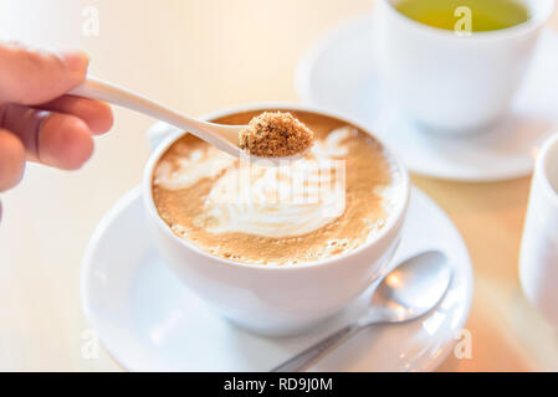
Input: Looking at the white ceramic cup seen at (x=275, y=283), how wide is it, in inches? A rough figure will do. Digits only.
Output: 3
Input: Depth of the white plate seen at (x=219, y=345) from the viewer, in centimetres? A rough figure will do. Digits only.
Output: 40
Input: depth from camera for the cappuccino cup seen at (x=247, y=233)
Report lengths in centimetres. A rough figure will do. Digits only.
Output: 40
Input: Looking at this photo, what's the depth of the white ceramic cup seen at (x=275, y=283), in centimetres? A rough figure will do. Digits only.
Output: 37
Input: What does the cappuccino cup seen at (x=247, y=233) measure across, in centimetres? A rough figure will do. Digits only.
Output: 10
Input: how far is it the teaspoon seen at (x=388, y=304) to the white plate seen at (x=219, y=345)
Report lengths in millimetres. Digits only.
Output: 71
